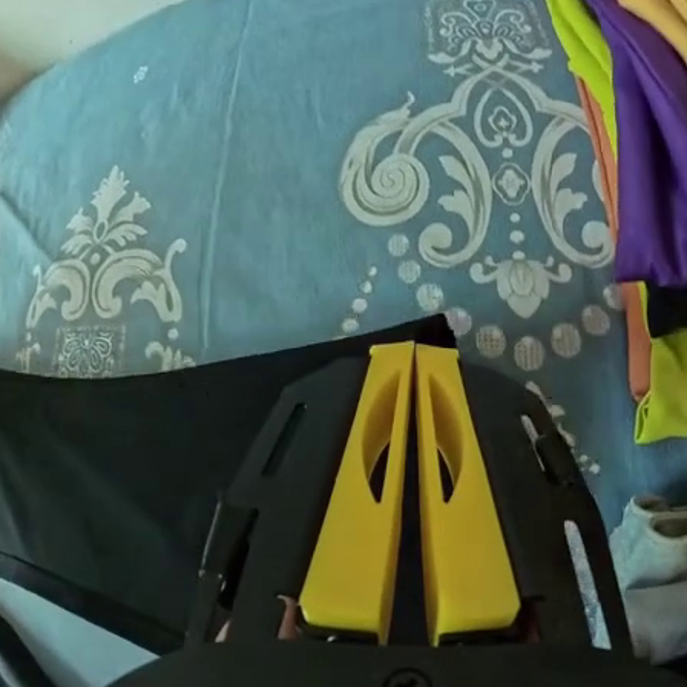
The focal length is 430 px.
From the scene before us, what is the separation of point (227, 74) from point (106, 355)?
26.8cm

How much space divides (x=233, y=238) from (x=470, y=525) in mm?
283

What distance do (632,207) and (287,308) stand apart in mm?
210

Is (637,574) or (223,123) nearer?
(637,574)

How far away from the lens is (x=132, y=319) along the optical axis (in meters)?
0.333

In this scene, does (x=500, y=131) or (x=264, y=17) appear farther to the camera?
(x=264, y=17)

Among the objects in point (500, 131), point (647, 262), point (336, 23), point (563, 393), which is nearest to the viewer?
point (647, 262)

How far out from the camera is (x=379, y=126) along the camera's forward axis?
285mm

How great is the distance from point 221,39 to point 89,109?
0.623 feet

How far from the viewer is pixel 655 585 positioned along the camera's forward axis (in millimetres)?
137

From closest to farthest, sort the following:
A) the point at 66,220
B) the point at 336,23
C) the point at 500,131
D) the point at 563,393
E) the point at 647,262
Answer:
the point at 647,262, the point at 563,393, the point at 500,131, the point at 336,23, the point at 66,220

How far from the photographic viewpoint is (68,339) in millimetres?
361

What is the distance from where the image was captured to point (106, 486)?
314mm

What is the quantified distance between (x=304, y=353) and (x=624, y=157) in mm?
204

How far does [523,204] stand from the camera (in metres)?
0.240

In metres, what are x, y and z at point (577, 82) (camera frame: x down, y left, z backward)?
(-0.175, -0.146, -0.225)

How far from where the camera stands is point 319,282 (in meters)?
0.277

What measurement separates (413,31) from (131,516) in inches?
17.31

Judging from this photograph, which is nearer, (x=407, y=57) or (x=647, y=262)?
(x=647, y=262)

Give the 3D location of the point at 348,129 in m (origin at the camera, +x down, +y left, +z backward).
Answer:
(-0.155, 0.000, -0.293)

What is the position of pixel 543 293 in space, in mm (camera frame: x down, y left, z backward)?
(-29, -112, -223)

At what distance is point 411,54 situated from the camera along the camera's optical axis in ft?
0.952

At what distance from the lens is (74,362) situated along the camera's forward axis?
35.3 cm
